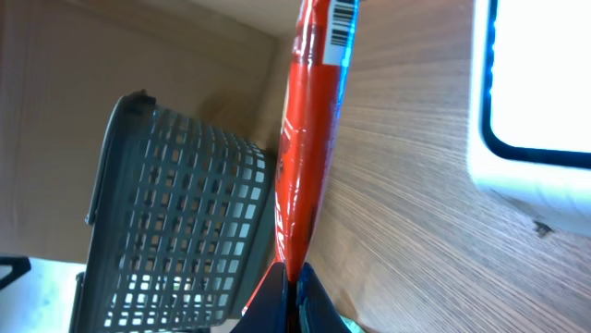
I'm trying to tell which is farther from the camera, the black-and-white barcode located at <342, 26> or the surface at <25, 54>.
Farther: the surface at <25, 54>
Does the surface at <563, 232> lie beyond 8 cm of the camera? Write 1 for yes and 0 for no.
1
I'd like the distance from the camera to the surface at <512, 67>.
Its depth is about 12.4 cm.
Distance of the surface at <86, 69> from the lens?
Looks like 72.5 cm.
